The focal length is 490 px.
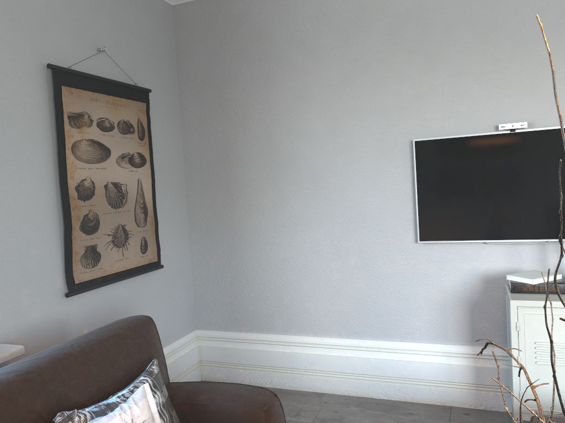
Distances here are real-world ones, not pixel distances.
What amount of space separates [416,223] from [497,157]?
1.90ft

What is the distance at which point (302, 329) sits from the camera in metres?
3.22

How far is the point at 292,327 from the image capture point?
325 centimetres

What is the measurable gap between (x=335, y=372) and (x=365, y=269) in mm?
699

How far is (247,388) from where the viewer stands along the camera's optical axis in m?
1.97

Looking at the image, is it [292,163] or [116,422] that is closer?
[116,422]

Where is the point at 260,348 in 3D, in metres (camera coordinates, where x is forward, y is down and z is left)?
(3.31, 0.95, 0.15)

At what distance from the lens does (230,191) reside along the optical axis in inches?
132

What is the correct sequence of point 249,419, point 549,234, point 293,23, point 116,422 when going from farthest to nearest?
point 293,23
point 549,234
point 249,419
point 116,422

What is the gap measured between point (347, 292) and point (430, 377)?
2.27ft

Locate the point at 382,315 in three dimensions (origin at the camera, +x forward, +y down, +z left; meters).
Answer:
(3.02, 0.67, -0.62)

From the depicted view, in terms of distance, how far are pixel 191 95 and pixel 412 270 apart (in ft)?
6.21

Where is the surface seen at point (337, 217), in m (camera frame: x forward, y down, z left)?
(3.08, 0.06, -0.35)

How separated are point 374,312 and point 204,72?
1950mm

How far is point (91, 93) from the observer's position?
2581mm

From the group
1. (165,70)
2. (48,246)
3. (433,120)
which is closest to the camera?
(48,246)

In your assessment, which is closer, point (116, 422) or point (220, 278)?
point (116, 422)

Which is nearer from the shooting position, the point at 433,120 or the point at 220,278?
the point at 433,120

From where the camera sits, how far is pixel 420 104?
2853mm

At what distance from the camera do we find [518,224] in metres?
2.67

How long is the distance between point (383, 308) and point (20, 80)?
2318 millimetres

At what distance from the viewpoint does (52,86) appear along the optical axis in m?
2.41

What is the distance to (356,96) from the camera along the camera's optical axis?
299 centimetres
